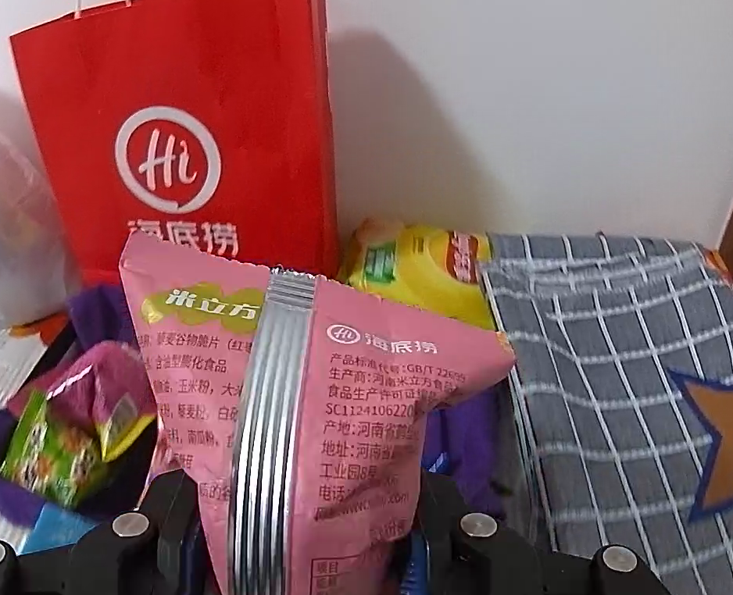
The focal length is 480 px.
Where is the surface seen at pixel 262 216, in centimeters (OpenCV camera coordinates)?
(-7.3, -5.8, 33.4)

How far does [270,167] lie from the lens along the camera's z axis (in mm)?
309

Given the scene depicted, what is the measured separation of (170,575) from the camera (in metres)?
0.064

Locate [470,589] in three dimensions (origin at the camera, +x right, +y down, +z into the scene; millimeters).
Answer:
(18, 47, 66)

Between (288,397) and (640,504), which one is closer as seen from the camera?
(288,397)

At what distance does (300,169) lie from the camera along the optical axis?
12.12 inches

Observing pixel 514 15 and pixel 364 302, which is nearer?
pixel 364 302

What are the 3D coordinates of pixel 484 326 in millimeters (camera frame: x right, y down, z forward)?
(95, 22, 379)

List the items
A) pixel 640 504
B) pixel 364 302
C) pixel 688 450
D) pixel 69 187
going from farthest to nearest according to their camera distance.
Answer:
pixel 69 187
pixel 688 450
pixel 640 504
pixel 364 302

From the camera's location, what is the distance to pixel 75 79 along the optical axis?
0.265m

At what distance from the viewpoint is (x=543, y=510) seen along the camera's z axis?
24.0 centimetres

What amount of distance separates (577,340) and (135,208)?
361 millimetres

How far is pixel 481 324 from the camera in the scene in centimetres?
37.9

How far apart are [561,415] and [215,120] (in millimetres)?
290

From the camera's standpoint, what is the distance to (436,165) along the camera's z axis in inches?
17.27

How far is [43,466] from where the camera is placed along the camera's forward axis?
0.230m

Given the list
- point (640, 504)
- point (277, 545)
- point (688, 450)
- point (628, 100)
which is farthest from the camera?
point (628, 100)

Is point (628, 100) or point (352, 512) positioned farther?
point (628, 100)

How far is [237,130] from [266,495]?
27.2cm

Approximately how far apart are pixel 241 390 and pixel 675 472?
33.1 cm

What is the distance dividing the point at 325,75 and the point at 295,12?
7.0cm

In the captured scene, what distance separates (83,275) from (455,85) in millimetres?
380

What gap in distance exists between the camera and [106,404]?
0.874ft
